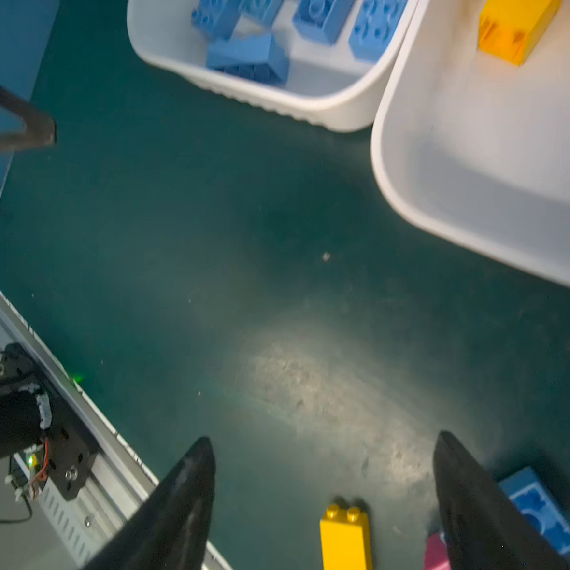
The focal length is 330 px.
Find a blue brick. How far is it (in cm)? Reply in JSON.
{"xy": [319, 19], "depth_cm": 25.3}
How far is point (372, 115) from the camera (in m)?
0.23
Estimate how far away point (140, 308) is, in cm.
33.3
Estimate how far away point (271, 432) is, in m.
0.27
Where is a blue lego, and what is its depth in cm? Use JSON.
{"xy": [525, 490], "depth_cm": 17.9}
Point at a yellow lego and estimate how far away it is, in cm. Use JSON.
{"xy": [345, 524], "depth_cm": 22.2}
